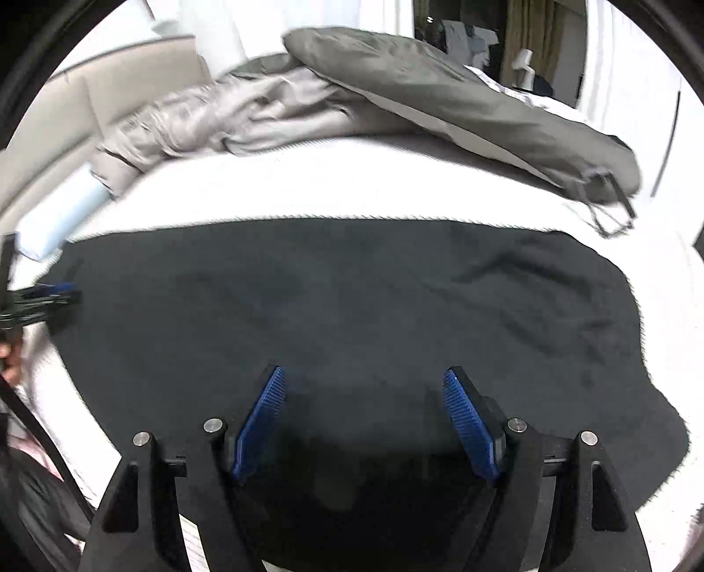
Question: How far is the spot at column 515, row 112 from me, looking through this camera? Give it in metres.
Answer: 0.330 metres

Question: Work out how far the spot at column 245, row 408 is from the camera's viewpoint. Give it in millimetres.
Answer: 84 millimetres

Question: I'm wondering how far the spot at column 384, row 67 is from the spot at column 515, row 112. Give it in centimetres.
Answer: 24.9 centimetres

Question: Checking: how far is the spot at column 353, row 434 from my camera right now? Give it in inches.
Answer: 5.4 inches

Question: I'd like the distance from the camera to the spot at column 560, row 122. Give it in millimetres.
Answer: 308 millimetres

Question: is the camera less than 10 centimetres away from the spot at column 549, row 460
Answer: yep

